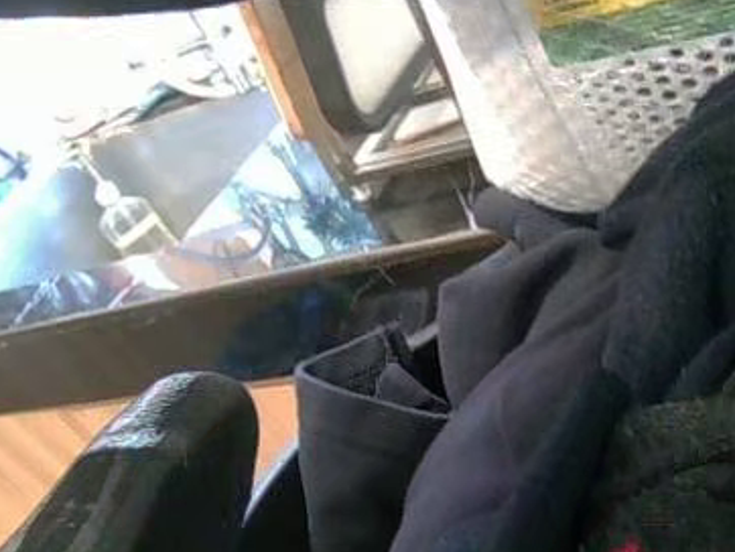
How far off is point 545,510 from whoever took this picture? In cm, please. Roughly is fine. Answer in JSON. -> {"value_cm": 11}
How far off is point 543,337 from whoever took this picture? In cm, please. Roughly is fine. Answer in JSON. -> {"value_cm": 23}
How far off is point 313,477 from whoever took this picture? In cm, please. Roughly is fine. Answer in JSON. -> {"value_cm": 28}
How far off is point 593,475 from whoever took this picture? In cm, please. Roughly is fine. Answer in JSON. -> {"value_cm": 11}
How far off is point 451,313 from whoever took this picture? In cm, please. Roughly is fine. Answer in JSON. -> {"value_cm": 31}
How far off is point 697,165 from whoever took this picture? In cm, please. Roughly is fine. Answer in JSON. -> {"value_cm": 15}
